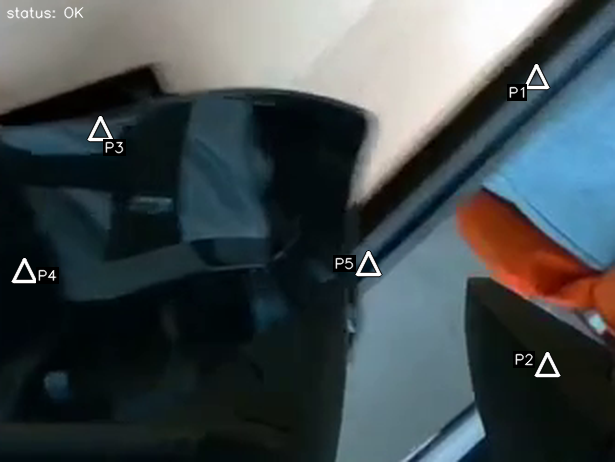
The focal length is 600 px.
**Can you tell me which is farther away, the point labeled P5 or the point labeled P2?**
The point labeled P5 is further away.

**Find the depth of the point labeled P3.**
Looks like 10.5 centimetres.

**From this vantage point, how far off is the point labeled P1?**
The camera is 18.0 centimetres from the point labeled P1.

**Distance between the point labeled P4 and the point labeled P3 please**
~3.3 centimetres

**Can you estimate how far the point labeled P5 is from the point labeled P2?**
Around 13.3 centimetres.

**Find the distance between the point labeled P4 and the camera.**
11.6 centimetres or so.

